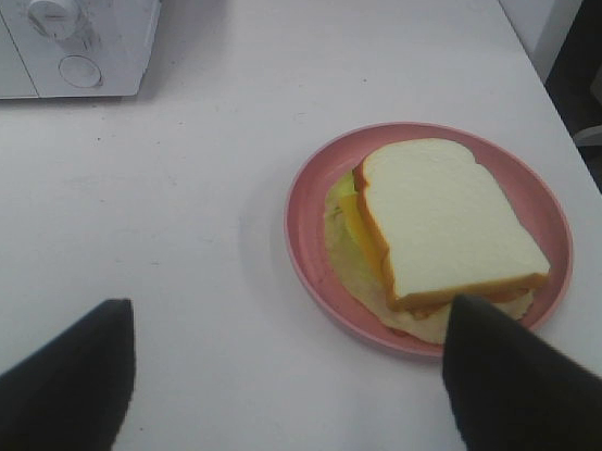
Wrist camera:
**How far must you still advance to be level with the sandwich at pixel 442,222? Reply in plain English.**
Roughly 0.235 m ahead of the tips.

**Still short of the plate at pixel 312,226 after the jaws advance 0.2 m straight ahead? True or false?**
true

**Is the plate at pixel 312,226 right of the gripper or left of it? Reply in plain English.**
The plate at pixel 312,226? right.

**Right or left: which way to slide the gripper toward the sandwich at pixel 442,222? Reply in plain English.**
Right, judging by the image.

